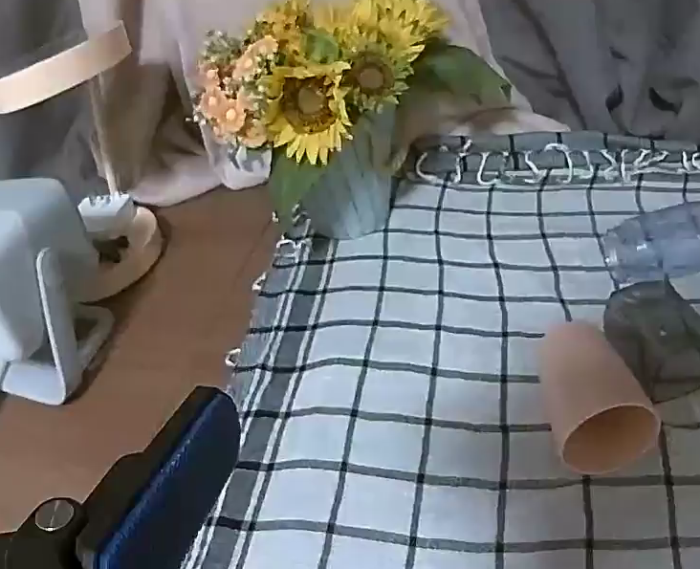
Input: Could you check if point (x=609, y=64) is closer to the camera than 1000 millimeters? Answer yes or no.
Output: Yes
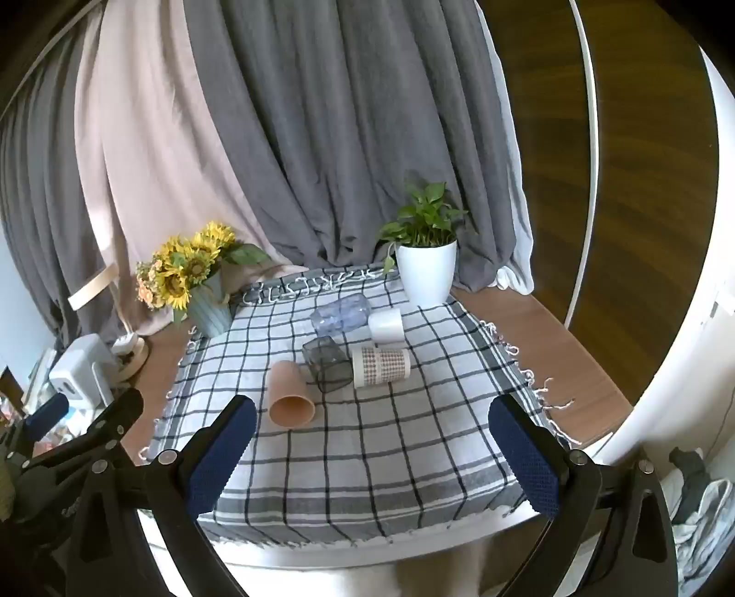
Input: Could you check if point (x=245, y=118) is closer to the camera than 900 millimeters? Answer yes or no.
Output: Yes
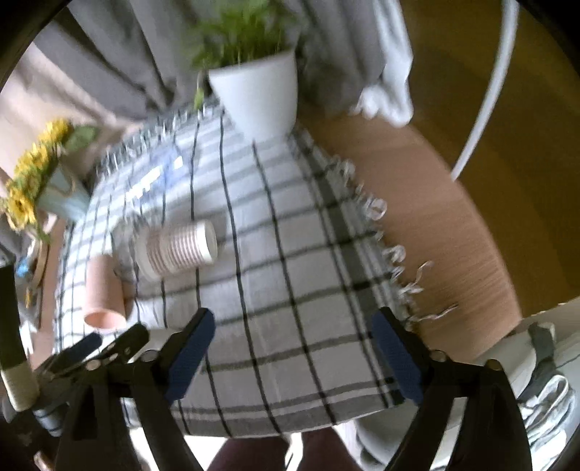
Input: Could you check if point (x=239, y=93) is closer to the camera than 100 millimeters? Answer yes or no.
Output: No
